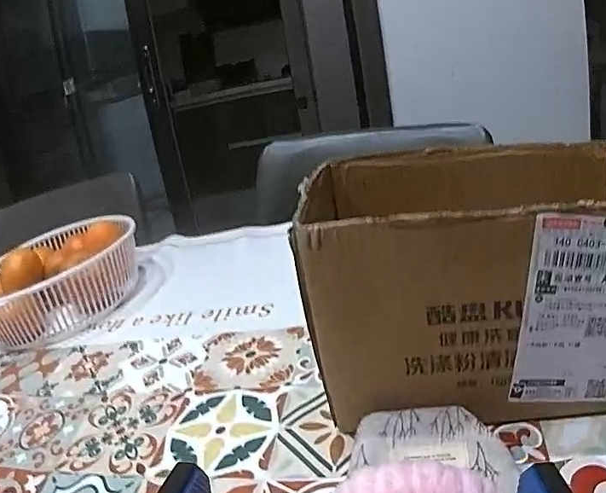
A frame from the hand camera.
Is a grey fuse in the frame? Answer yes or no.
no
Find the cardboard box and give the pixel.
499,284
